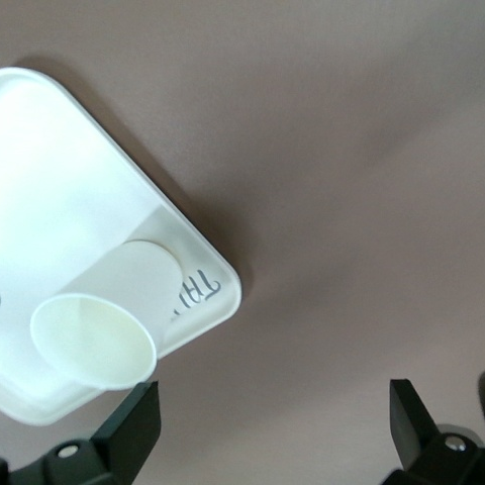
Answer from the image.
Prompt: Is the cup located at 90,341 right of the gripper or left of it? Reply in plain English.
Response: To center on the cup located at 90,341, the arm must translate left.

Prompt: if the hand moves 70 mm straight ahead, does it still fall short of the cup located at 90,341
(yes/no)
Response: yes

